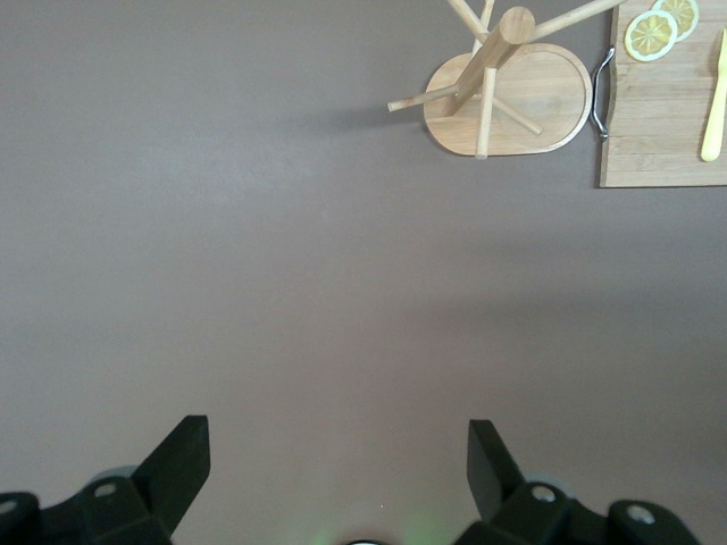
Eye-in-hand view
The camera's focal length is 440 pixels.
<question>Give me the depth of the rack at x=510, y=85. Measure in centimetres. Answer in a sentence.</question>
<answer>Seen from the camera, the rack at x=510, y=85 lies at a depth of 57.4 centimeters.</answer>
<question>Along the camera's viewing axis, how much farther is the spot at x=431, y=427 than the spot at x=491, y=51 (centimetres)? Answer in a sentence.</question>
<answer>How much farther the spot at x=431, y=427 is than the spot at x=491, y=51 from the camera: 33.0 centimeters.</answer>
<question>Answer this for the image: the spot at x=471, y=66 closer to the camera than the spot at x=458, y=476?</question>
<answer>yep</answer>
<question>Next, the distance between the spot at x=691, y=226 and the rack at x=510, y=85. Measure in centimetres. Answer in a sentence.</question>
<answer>The real-world distance between the spot at x=691, y=226 and the rack at x=510, y=85 is approximately 32.1 centimeters.</answer>
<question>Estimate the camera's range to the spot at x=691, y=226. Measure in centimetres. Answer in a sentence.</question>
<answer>From where the picture was taken, the spot at x=691, y=226 is about 60.8 centimeters away.</answer>
